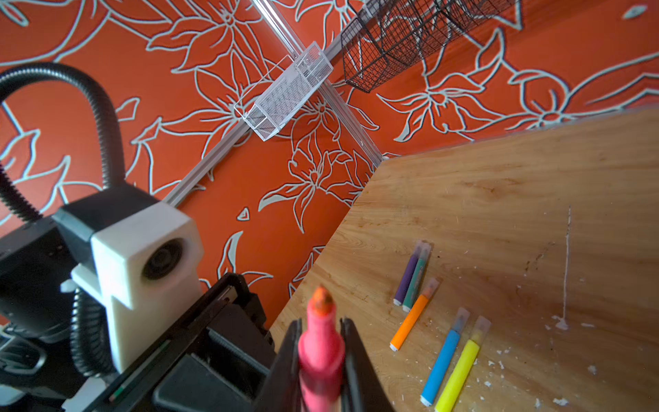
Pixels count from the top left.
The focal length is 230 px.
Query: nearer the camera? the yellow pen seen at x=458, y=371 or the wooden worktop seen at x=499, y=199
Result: the yellow pen
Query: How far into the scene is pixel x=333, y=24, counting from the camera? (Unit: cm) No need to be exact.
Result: approx. 62cm
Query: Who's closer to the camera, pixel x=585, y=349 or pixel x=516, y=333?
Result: pixel x=585, y=349
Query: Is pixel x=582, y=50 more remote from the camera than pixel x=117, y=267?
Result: yep
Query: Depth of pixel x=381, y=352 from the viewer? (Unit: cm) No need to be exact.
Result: approx. 40cm
